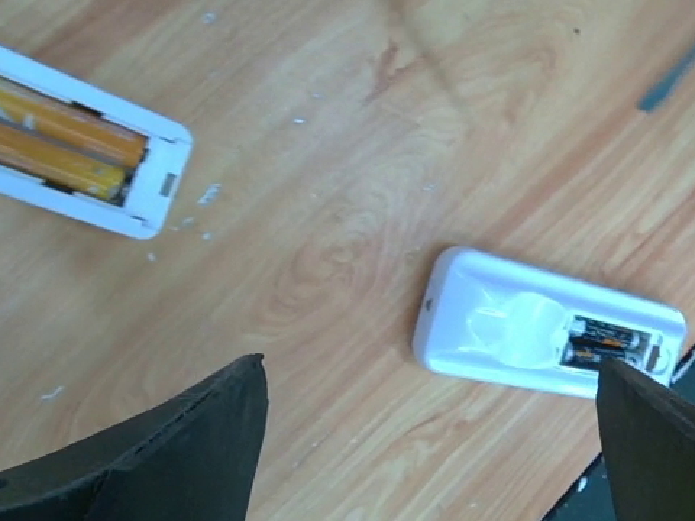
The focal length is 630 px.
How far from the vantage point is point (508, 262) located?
23.6 centimetres

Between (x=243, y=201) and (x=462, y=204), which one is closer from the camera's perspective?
(x=243, y=201)

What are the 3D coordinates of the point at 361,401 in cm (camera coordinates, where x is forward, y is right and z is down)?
(24.3, 0.6, 5.5)

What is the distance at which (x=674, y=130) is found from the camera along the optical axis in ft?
0.881

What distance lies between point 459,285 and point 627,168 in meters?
0.102

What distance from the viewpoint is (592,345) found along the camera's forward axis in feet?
0.826

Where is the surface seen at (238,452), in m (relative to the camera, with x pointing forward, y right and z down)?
(0.128, -0.022, 0.039)

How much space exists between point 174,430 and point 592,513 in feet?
0.858

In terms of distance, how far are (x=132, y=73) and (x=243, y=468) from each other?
0.126 m

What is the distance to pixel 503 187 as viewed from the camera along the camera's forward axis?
246 mm

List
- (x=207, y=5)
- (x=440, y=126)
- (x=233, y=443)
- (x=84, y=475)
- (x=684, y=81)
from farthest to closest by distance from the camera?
1. (x=684, y=81)
2. (x=440, y=126)
3. (x=207, y=5)
4. (x=233, y=443)
5. (x=84, y=475)

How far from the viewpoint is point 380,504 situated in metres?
0.253

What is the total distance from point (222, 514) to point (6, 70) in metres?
0.125

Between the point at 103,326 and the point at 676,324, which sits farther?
the point at 676,324

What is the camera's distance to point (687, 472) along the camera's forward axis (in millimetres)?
89

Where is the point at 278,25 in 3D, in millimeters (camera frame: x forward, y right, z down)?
(210, -21, -75)

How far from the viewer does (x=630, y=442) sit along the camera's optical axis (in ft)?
0.376

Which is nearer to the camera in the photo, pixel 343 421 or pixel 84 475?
pixel 84 475

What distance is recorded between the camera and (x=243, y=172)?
215 mm

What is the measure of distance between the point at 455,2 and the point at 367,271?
0.102 meters

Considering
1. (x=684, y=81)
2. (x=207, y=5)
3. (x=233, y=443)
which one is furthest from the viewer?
(x=684, y=81)

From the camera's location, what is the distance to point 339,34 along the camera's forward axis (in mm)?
216

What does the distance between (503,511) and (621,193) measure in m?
0.155
